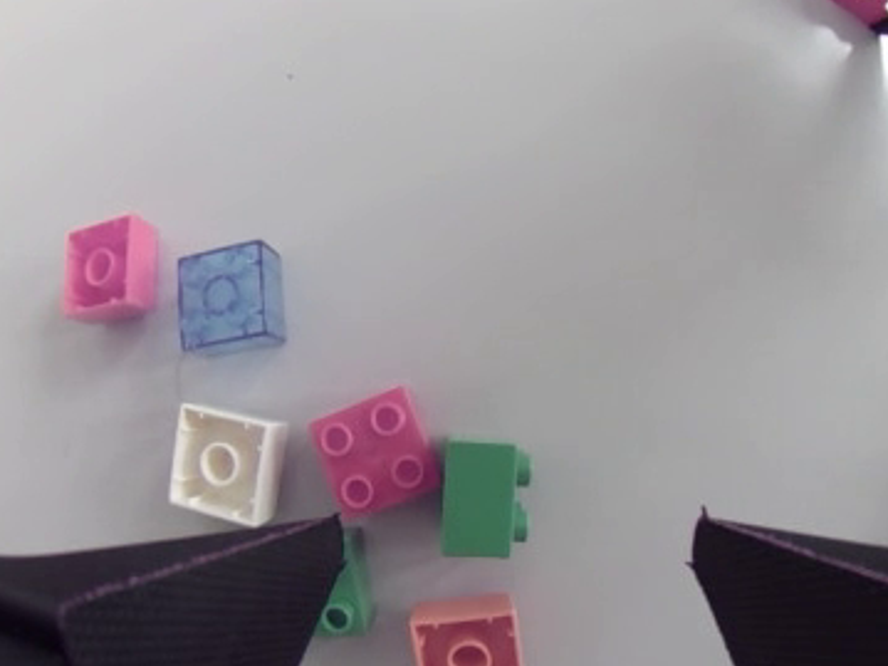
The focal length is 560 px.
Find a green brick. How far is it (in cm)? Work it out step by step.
Pixel: (481, 498)
Edge pixels: (481, 555), (486, 441)
Span in pixels = √((486 − 481)² + (555 − 441)²) = 114 px
True span ≈ 3.1 cm
Distance = focal length × true span ÷ span in pixels = 560 × 3.1 ÷ 114 = 15.2 cm
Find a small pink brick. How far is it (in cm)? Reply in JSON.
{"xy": [112, 266], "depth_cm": 15.0}
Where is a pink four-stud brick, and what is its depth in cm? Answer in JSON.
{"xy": [374, 454], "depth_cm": 15.6}
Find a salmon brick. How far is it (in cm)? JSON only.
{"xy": [466, 652], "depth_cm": 15.6}
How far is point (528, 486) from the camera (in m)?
0.179
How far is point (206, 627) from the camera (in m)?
0.062
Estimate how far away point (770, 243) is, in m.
0.191
